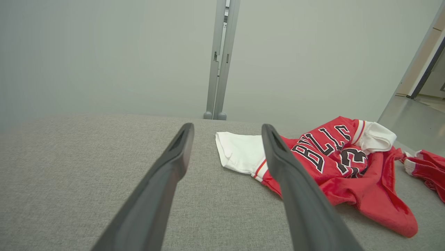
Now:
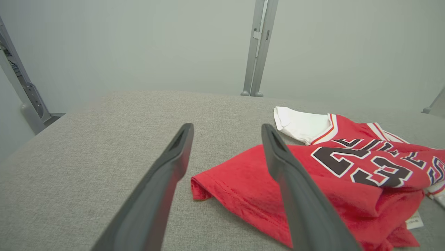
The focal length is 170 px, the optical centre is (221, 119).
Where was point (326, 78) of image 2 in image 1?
[284, 99]
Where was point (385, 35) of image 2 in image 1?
[333, 61]
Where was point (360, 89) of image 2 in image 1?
[315, 109]
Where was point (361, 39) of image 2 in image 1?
[312, 64]
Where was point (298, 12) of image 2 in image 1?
[254, 38]
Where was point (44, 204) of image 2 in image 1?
out of view
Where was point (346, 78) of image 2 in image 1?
[302, 99]
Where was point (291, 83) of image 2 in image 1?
[253, 103]
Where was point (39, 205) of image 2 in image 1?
out of view
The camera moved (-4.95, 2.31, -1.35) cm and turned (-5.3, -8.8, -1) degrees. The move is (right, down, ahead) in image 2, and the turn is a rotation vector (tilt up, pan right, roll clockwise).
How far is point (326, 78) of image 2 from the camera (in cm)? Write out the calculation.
In image 1: (284, 99)
Lens distortion: small
With the camera's turn undone = (284, 99) rotated by (5.3, 8.8, 1) degrees = (318, 82)
Disparity in x = 318 - 326 = -8 px, too small to triangulate
Depth ~ 76.4 cm
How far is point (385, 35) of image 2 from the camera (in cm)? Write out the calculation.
In image 1: (333, 61)
Lens distortion: too large to triangulate
Depth ~ 66.0 cm
